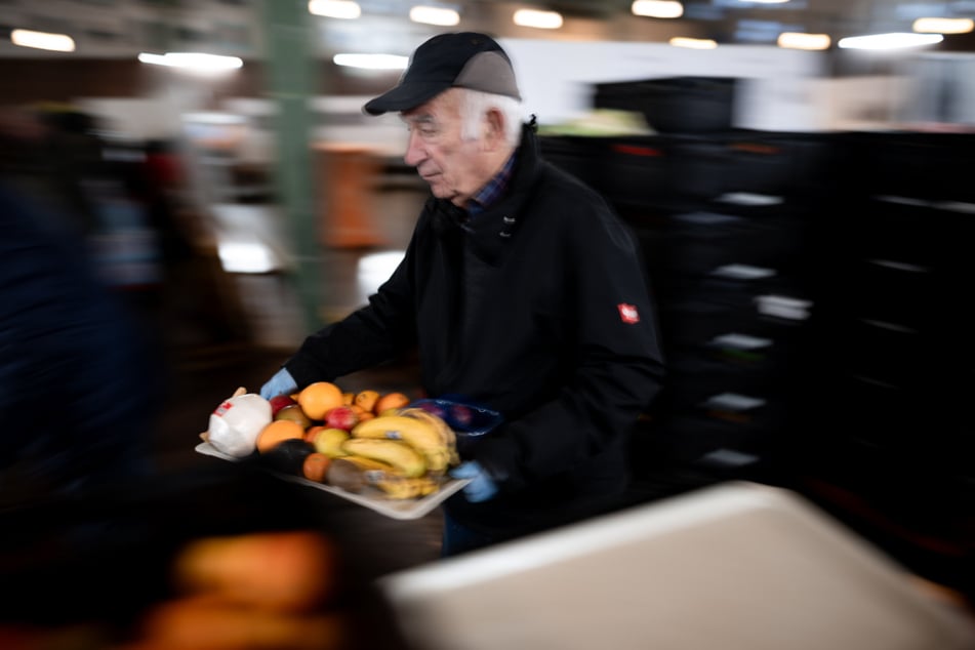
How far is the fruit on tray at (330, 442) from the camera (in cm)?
126.0
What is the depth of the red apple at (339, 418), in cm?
136.3
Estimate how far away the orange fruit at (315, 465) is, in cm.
117.2
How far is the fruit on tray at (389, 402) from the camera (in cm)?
146.9
